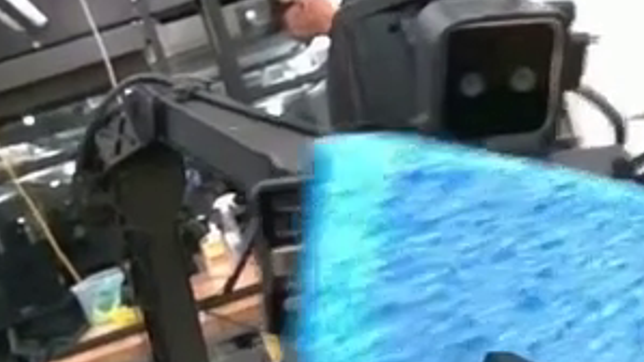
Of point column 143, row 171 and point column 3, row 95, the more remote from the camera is point column 3, row 95.
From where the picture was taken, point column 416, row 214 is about 11cm away.
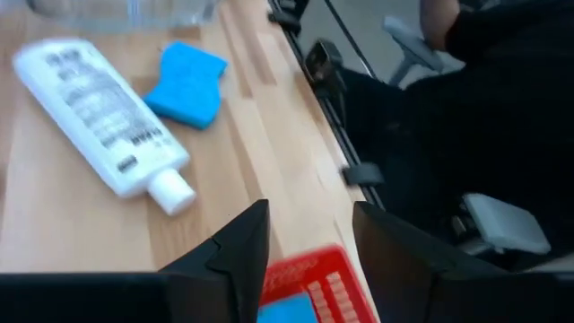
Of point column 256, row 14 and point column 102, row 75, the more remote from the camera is point column 256, row 14.
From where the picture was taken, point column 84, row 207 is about 22cm away.
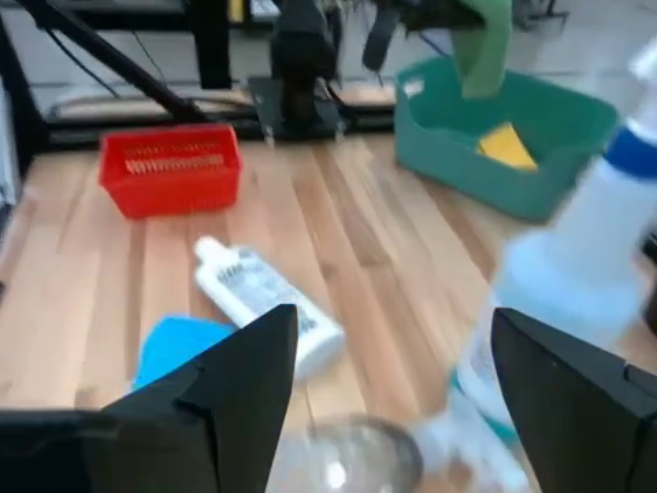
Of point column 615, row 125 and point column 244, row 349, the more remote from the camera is point column 615, row 125.
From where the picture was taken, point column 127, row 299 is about 44cm away.
